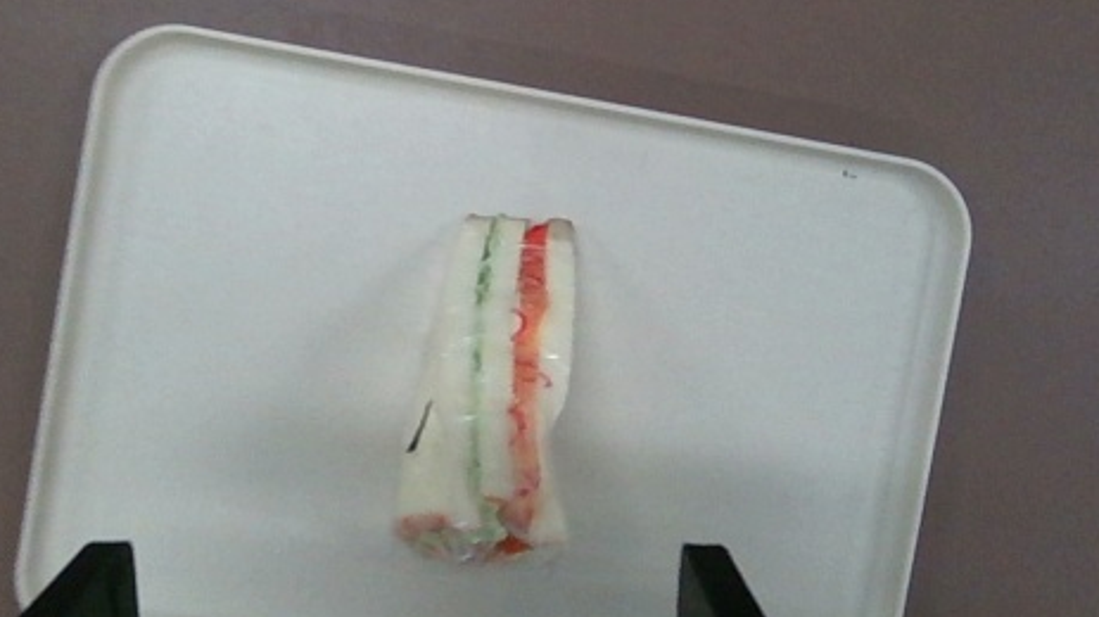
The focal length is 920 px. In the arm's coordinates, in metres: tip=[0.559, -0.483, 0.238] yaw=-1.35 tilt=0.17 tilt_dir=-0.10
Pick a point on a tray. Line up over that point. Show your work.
Tray: pixel (274, 191)
Going straight down, the gripper lands at: (422, 398)
Offset right in the picture ~ -0.061 m
Offset up in the picture ~ 0.083 m
Picture right, in the arm's axes = (cos(yaw), sin(yaw)) = (cos(-1.35), sin(-1.35)) = (0.219, -0.976)
Picture up, in the arm's axes = (-sin(yaw), cos(yaw)) = (0.976, 0.219)
Move = offset right * picture right + offset up * picture up = -0.061 * (0.219, -0.976) + 0.083 * (0.976, 0.219) = (0.068, 0.078) m
Target = tip + move = (0.559, -0.483) + (0.068, 0.078) = (0.627, -0.405) m
Distance to move = sqrt(0.068**2 + 0.078**2) = 0.103 m
Lined up before moving (within 0.02 m)? 0.103 >= 0.02, so no
